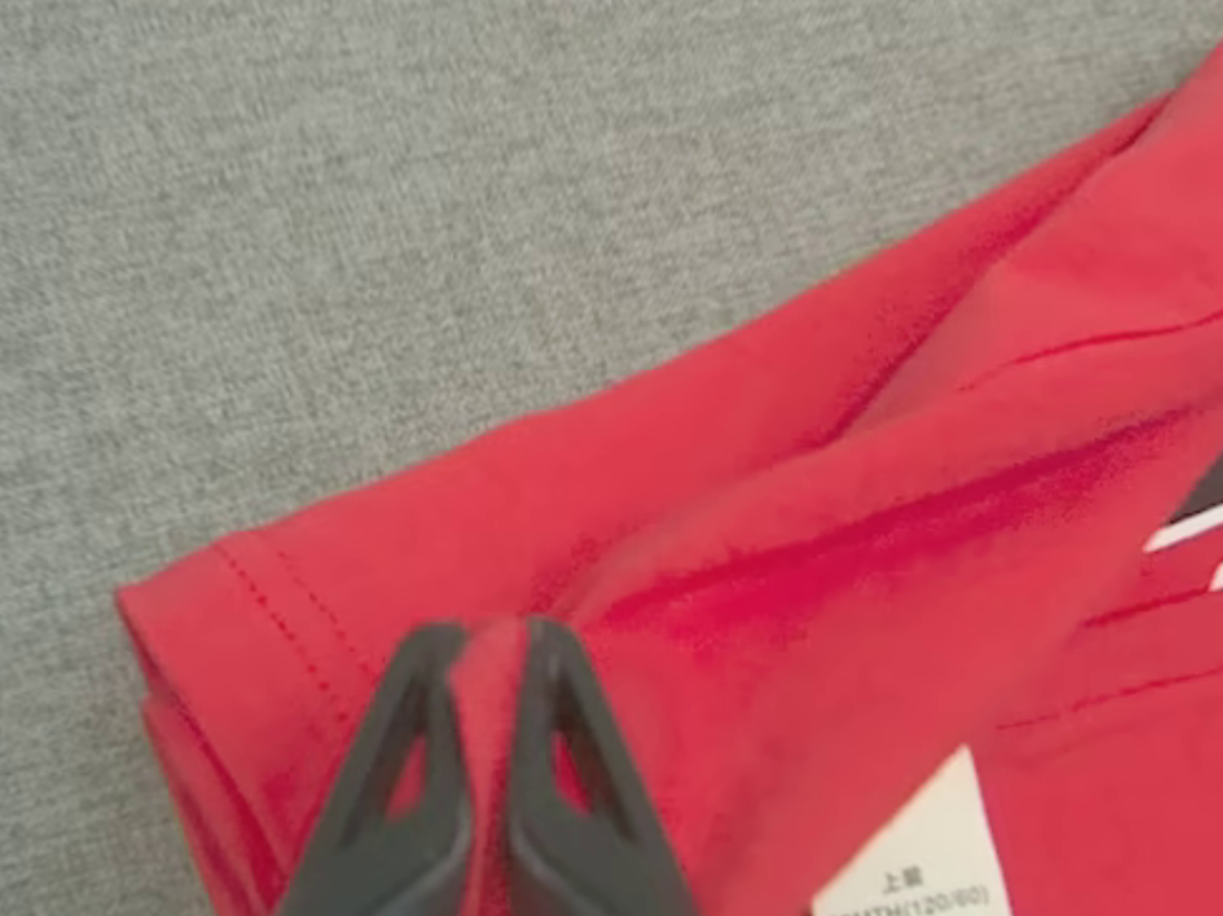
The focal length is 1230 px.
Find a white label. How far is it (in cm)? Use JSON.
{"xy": [917, 914], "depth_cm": 16.3}
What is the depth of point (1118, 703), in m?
0.177
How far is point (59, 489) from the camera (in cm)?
15.8
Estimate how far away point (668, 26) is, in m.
0.184
